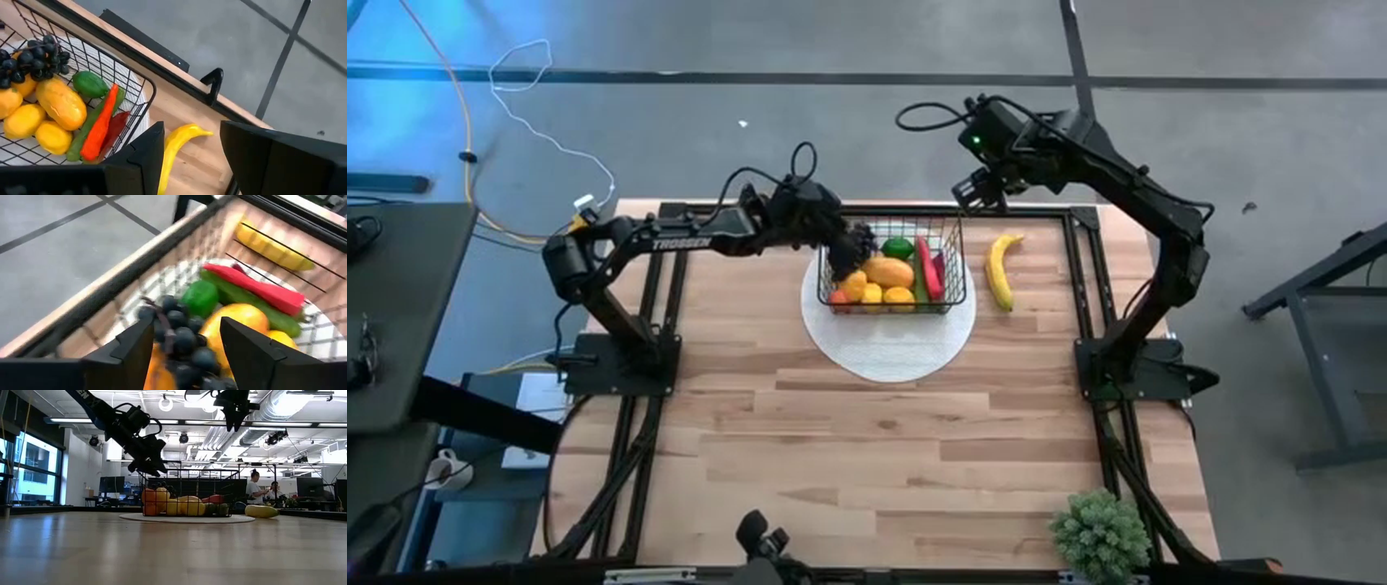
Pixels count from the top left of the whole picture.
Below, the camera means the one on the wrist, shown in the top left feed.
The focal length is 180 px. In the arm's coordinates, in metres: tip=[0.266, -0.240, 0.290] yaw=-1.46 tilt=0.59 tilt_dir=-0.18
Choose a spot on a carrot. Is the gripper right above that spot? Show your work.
Carrot: pixel (100, 127)
Where the gripper would land: (156, 131)
Error right in the picture ≈ -0.110 m
Error up in the picture ≈ 0.006 m
Picture right, in the arm's axes = (cos(yaw), sin(yaw)) = (cos(-1.46), sin(-1.46)) = (0.111, -0.994)
Picture up, in the arm's axes = (-sin(yaw), cos(yaw)) = (0.994, 0.111)
Move = error right × picture right + error up × picture up = -0.110 × (0.111, -0.994) + 0.006 × (0.994, 0.111) = (-0.006, 0.110) m
Target = tip + move = (0.266, -0.240) + (-0.006, 0.110) = (0.260, -0.130) m
Distance to move = √((-0.006)² + 0.110²) = 0.110 m
Lined up (within 0.02 m)? 0.110 ≥ 0.02, so no
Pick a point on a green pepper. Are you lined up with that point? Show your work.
Green pepper: pixel (90, 124)
Where the gripper would land: (156, 131)
Error right in the picture ≈ -0.132 m
Error up in the picture ≈ 0.012 m
Picture right, in the arm's axes = (cos(yaw), sin(yaw)) = (cos(-1.46), sin(-1.46)) = (0.111, -0.994)
Picture up, in the arm's axes = (-sin(yaw), cos(yaw)) = (0.994, 0.111)
Move = error right × picture right + error up × picture up = -0.132 × (0.111, -0.994) + 0.012 × (0.994, 0.111) = (-0.003, 0.133) m
Target = tip + move = (0.266, -0.240) + (-0.003, 0.133) = (0.263, -0.107) m
Distance to move = √((-0.003)² + 0.133²) = 0.133 m
Lined up (within 0.02 m)? 0.133 ≥ 0.02, so no
